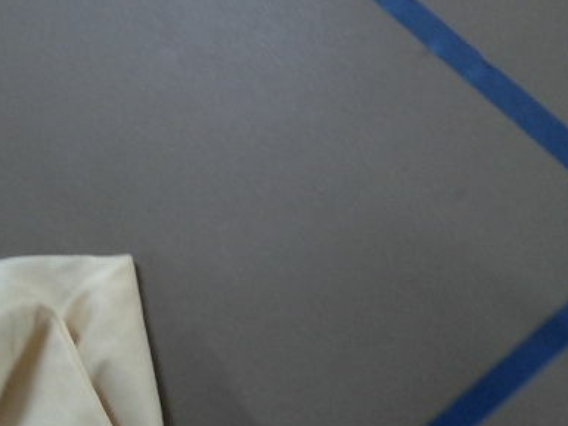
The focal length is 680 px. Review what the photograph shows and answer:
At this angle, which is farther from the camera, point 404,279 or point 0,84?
point 0,84

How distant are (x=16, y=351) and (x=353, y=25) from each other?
165 millimetres

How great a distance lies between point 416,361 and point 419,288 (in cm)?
2.4

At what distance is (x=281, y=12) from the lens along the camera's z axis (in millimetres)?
255

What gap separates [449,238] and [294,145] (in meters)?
0.061

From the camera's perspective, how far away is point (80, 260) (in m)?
0.243

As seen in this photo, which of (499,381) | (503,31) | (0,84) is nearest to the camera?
(499,381)

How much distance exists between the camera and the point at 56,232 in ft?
0.824

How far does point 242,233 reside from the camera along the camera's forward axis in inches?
9.48

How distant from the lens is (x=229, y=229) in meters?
0.242

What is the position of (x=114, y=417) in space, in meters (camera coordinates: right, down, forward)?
(-0.059, 0.071, 0.231)

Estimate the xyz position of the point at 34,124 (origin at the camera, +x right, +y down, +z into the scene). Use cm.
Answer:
(-9.8, -3.5, 26.1)

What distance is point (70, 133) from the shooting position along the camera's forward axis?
258 mm

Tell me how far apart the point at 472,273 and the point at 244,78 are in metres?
0.105

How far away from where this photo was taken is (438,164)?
23.6 cm

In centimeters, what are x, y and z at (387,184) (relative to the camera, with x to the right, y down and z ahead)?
(3.5, -0.9, 23.7)

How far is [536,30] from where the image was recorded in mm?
240

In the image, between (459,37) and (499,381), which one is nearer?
(499,381)

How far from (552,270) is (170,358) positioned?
128 mm

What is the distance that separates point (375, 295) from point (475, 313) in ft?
0.103

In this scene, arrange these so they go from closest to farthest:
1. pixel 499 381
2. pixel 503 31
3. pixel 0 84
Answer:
pixel 499 381, pixel 503 31, pixel 0 84

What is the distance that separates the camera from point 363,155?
0.787ft
